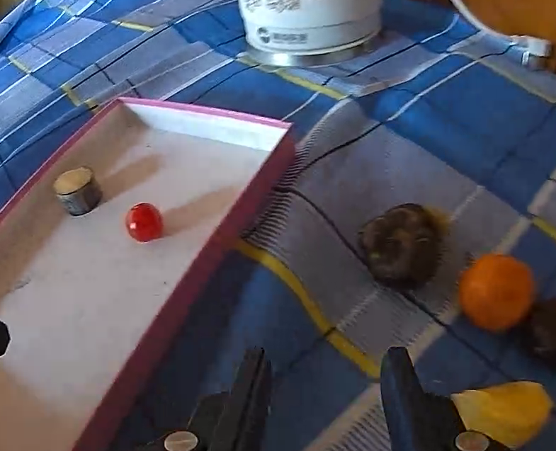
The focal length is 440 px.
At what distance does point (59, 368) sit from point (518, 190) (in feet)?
1.097

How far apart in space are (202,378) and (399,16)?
471 mm

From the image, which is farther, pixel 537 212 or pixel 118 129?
pixel 118 129

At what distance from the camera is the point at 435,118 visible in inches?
13.21

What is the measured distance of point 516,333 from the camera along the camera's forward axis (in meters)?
0.215

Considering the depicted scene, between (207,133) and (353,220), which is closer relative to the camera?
(353,220)

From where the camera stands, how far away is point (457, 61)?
0.393 m

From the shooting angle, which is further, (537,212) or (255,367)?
(537,212)

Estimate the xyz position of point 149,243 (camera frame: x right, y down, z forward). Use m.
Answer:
(-0.089, 0.012, 0.290)

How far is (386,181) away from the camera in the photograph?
298 millimetres

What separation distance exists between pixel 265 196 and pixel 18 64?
0.616m

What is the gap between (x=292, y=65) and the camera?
1.404 ft

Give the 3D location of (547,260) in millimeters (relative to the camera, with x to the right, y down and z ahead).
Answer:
(173, 22, 243)

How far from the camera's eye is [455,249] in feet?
0.848

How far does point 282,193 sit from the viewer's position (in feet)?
0.959

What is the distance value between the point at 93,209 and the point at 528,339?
316 millimetres

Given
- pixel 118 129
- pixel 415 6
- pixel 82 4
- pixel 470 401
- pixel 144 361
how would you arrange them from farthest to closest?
1. pixel 82 4
2. pixel 415 6
3. pixel 118 129
4. pixel 144 361
5. pixel 470 401

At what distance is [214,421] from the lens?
0.284 feet

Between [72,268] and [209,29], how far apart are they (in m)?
0.362

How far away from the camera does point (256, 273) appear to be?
0.245 meters

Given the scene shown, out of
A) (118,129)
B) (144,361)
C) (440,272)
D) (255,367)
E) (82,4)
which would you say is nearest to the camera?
(255,367)

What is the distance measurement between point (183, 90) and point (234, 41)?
11.0 cm

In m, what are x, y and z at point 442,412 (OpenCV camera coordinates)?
(0.035, 0.041, 0.083)
